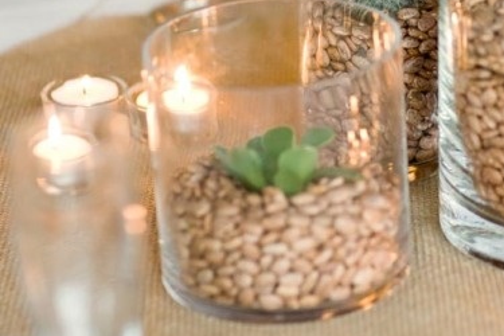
From where the picture was taken, the glass votive holder at column 280, row 157 is about 1065 mm away.
Measured point to point, the glass votive holder at column 280, row 157 and the tea light candle at column 59, row 156 are 105 mm apart.
The distance between the lens and the tea light candle at column 59, row 156 is 1004 mm.
